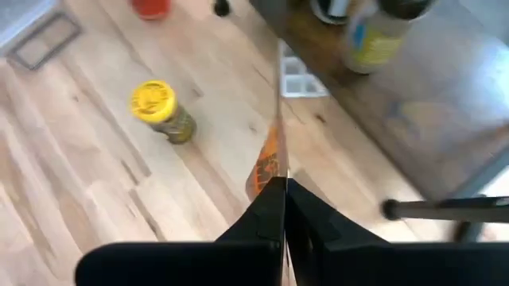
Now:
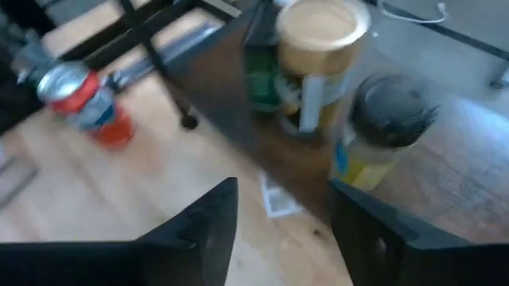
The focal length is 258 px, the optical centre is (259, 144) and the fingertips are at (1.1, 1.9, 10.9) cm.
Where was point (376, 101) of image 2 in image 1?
out of view
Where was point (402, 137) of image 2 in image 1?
[411, 9]
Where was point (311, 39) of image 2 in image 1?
out of view
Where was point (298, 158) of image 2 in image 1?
[321, 41]
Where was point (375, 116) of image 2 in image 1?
out of view
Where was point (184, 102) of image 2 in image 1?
out of view
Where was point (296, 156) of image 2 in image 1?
[319, 38]
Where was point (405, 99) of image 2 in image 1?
out of view
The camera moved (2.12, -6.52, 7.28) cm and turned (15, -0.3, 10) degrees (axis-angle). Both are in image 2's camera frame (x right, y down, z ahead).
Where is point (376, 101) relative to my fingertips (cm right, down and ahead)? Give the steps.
Match in image 1: out of view, so can't triangulate
Depth by eye ≈ 14.4 cm
Right of the camera = (x − centre x) × depth ÷ focal length = (376 − 259) × 14.4 ÷ 258 = 6.5 cm
Down from the camera = (y − centre y) × depth ÷ focal length = (101 − 144) × 14.4 ÷ 258 = -2.4 cm
Offset = (right, down, depth) − fingertips = (6.5, -2.4, 14.4) − (1.1, 1.9, 10.9) = (5.4, -4.3, 3.5) cm
Between the fingers? no
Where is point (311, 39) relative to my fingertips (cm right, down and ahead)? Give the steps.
Match in image 1: out of view, so can't triangulate
Depth by eye ≈ 16.6 cm
Right of the camera = (x − centre x) × depth ÷ focal length = (311 − 259) × 16.6 ÷ 258 = 3.3 cm
Down from the camera = (y − centre y) × depth ÷ focal length = (39 − 144) × 16.6 ÷ 258 = -6.8 cm
Offset = (right, down, depth) − fingertips = (3.3, -6.8, 16.6) − (1.1, 1.9, 10.9) = (2.2, -8.7, 5.7) cm
Between the fingers? no
